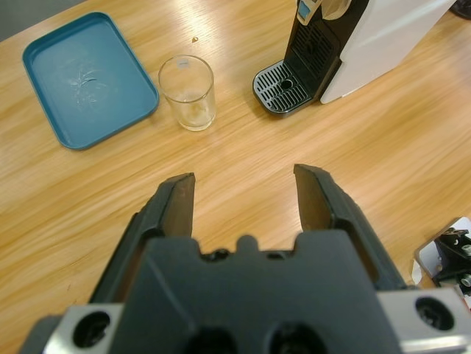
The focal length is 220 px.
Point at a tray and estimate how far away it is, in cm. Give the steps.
Location: (85, 77)
Endpoints: (41, 104), (134, 55)
Span in pixels = √((134 - 41)² + (104 - 55)²) = 105 px
Physical span ≈ 17.3 cm
Depth = focal length · physical span / span in pixels = 220 · 17.3 / 105 = 36.2 cm
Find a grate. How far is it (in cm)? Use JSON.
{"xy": [283, 86], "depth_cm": 36.0}
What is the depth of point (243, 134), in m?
0.358
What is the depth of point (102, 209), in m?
0.326
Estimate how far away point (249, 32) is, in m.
0.400
